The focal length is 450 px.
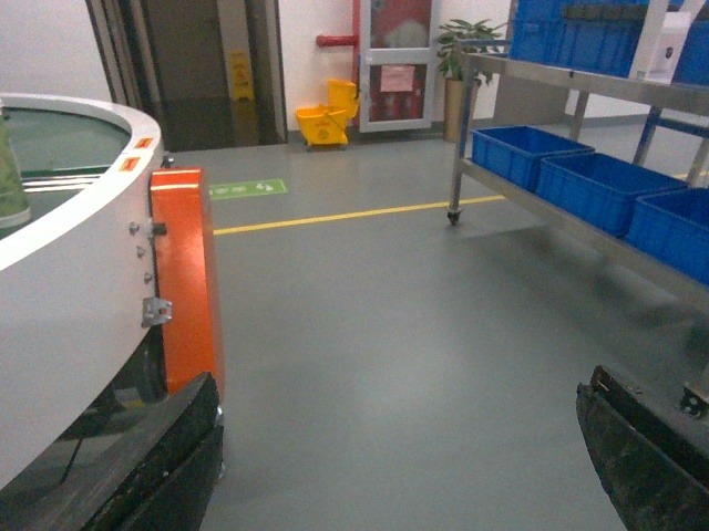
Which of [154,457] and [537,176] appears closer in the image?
[154,457]

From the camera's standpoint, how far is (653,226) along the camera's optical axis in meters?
1.42

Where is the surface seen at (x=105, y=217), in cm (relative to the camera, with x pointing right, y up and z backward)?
(-36.9, 8.5, -63.6)

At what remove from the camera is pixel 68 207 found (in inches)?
24.15

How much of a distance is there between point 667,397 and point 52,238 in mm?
1634

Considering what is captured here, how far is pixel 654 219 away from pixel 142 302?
1.47m

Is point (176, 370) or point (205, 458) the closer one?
point (205, 458)

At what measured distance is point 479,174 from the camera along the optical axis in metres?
2.21

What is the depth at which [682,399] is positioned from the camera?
4.484 feet

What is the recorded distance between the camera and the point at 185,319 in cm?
78.7

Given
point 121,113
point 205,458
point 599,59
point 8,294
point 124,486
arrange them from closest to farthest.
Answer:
point 124,486
point 205,458
point 8,294
point 121,113
point 599,59

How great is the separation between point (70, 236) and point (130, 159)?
303 mm

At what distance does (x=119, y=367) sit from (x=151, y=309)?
115 mm

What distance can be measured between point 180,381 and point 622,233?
1488mm

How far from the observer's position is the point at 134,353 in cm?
77.5

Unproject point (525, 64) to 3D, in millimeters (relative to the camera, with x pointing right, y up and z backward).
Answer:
(650, 864, -1808)

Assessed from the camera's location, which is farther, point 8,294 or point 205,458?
point 8,294

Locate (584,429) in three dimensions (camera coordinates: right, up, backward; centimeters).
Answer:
(5.2, -3.7, -10.7)

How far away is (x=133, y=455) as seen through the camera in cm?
7.3

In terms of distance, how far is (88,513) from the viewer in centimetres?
6.3

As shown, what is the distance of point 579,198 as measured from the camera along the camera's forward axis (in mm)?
1678

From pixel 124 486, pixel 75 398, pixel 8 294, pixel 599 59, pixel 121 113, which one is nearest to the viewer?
pixel 124 486
